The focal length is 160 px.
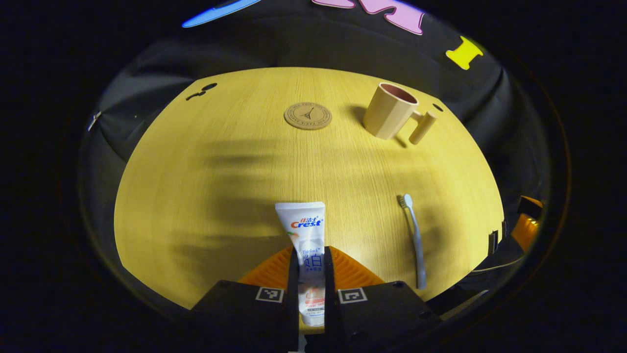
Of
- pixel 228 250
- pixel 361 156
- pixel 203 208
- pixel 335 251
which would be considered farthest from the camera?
pixel 361 156

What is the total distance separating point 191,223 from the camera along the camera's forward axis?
0.538ft

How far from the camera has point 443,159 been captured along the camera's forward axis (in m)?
0.28

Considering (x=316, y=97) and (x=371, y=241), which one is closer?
(x=371, y=241)

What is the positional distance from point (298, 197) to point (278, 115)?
18.9cm

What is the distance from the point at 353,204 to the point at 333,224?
43 mm

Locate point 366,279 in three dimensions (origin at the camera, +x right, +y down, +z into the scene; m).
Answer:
(0.035, 0.075, 0.079)

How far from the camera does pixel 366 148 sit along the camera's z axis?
260 mm

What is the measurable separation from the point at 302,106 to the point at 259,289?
0.34 metres

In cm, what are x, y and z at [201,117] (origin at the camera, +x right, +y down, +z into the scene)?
(-25.5, -15.8, 26.2)

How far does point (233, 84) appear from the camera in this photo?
0.34m

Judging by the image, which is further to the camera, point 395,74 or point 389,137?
point 395,74

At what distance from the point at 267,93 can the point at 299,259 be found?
1.266ft

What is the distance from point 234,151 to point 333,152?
0.529 ft

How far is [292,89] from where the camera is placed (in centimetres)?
33.3

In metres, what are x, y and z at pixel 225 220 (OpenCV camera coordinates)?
(-0.115, 0.060, 0.176)

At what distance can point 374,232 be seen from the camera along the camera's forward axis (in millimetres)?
191

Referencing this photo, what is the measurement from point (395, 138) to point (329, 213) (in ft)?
0.74

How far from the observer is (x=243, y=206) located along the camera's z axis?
189mm

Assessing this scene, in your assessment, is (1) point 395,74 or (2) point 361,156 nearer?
(2) point 361,156

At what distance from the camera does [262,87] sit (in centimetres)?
33.2

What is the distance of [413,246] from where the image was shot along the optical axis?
0.18 metres

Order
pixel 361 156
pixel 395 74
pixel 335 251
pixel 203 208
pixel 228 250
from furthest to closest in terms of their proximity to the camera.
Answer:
pixel 395 74, pixel 361 156, pixel 203 208, pixel 228 250, pixel 335 251
